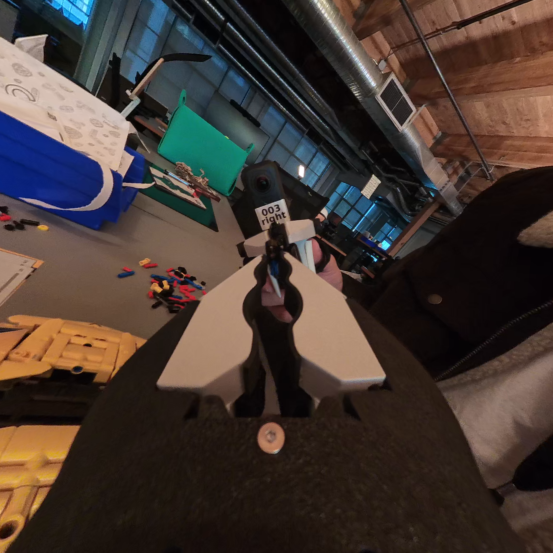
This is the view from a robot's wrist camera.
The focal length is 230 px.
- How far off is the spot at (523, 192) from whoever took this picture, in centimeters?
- 27 centimeters
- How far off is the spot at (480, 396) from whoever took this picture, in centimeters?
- 24 centimeters
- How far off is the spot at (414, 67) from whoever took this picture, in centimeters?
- 345 centimeters
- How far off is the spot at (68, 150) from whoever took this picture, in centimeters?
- 29 centimeters
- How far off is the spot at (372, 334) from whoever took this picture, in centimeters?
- 8 centimeters
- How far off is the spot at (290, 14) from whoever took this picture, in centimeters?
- 367 centimeters
